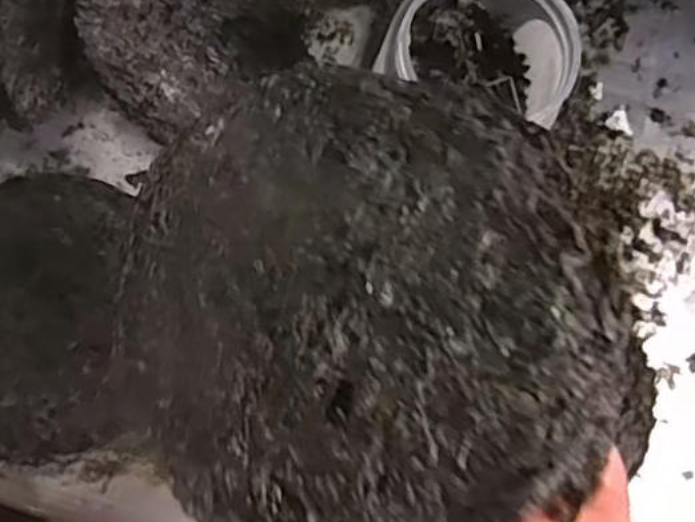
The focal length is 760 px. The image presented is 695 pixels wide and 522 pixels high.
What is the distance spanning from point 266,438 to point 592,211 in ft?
1.49

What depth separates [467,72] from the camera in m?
0.55

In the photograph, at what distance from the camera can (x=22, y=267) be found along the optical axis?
50.8 centimetres

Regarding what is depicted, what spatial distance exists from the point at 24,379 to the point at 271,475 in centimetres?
28.4

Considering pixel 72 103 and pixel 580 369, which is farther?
pixel 72 103

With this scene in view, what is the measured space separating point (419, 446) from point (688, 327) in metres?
0.47

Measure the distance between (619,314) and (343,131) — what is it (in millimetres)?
123

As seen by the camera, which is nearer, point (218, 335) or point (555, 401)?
point (555, 401)

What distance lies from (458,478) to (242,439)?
8.6 centimetres

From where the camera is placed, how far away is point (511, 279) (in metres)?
0.29

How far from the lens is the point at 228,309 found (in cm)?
31.7

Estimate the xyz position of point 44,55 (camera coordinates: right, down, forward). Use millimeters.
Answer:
(-220, -149, 521)

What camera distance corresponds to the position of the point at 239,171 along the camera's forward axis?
0.32m

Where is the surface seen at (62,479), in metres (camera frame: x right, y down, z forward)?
(-0.224, 0.172, 0.584)

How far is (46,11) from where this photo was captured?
49.9cm

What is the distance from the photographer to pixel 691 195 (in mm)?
700

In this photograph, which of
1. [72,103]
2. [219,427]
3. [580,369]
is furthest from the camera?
[72,103]

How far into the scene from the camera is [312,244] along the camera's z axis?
1.017 ft

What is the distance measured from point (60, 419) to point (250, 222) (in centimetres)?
28.9

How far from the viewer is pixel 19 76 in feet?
1.59

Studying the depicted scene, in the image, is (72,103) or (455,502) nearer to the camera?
(455,502)

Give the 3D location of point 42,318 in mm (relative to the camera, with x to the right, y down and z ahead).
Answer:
(-214, 41, 514)

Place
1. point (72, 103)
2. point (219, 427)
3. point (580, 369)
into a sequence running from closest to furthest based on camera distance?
point (580, 369) < point (219, 427) < point (72, 103)
